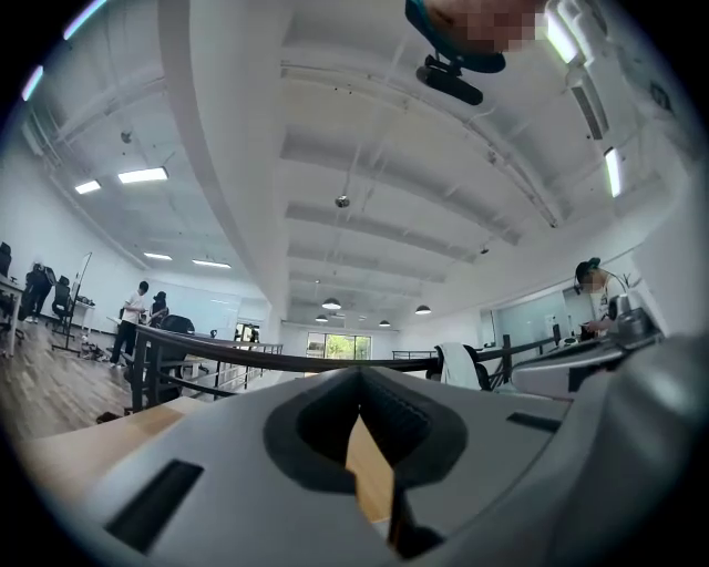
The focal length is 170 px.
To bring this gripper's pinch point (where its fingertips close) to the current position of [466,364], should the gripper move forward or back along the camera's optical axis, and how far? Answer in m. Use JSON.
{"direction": "forward", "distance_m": 0.732}

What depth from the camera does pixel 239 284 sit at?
15.376 ft

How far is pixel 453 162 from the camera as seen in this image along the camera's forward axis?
80.31 inches

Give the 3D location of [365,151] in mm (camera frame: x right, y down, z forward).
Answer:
(147, -1946, 2084)

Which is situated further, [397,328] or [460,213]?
[397,328]

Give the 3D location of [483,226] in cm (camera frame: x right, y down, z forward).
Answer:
(276.8, -121.7, 297.6)

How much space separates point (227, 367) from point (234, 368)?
0.729 feet

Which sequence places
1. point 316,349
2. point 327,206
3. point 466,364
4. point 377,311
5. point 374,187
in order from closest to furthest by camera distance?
1. point 466,364
2. point 374,187
3. point 327,206
4. point 316,349
5. point 377,311

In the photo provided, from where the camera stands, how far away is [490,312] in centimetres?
480.9

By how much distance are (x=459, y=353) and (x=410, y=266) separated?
473.1cm

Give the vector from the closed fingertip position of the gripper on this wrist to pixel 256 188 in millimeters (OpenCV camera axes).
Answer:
(-1221, -1213, 1609)

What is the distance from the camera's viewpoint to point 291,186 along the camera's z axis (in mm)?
2751

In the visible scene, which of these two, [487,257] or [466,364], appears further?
[487,257]

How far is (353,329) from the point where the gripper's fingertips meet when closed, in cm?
619.3

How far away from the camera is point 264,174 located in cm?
178.2

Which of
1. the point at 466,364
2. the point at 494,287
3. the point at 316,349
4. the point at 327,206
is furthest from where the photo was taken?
the point at 316,349

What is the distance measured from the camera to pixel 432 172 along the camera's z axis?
2.29 meters

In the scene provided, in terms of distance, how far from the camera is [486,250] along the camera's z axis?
2872 mm

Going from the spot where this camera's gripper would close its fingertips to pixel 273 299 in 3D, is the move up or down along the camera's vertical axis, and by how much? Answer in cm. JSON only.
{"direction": "down", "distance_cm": 40.2}

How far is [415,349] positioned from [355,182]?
5.43 meters

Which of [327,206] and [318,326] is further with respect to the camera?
[318,326]

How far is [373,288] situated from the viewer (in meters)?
6.03

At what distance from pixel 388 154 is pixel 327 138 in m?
0.91

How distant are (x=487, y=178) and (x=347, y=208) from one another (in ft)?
8.89

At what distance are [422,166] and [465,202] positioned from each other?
1.24 m

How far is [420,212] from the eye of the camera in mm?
3182

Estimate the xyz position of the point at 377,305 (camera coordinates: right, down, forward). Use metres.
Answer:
(0.887, 0.899, 6.602)
